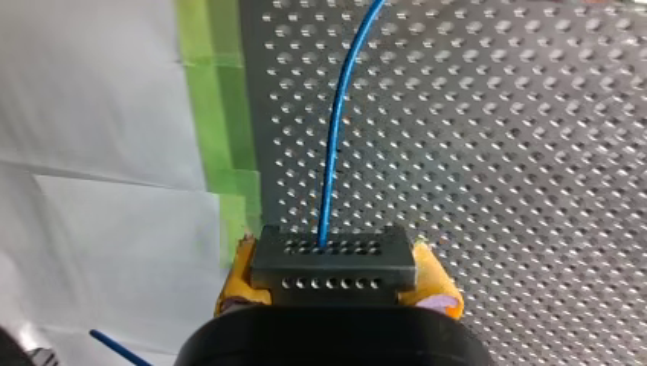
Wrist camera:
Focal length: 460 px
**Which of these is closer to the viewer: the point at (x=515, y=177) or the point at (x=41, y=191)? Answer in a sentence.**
Of the point at (x=515, y=177) and the point at (x=41, y=191), the shallower in depth is the point at (x=515, y=177).

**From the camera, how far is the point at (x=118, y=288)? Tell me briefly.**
The point at (x=118, y=288) sits 53.5 cm from the camera.

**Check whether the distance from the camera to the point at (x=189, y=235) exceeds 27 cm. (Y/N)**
Y

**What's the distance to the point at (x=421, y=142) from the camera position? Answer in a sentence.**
Relative to the camera, the point at (x=421, y=142) sits at a depth of 38.1 cm.

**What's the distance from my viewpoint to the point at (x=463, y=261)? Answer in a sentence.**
The point at (x=463, y=261) lies at roughly 43.0 cm from the camera.

